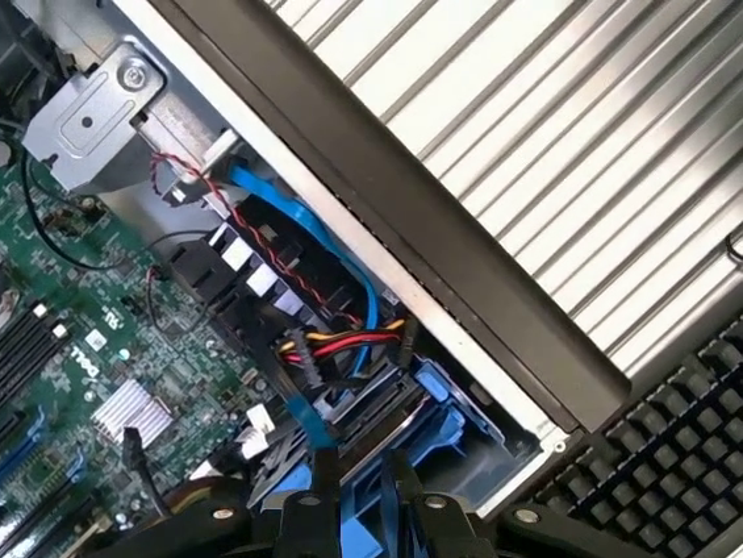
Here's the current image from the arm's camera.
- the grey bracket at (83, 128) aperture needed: 5cm
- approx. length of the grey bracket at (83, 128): 8cm
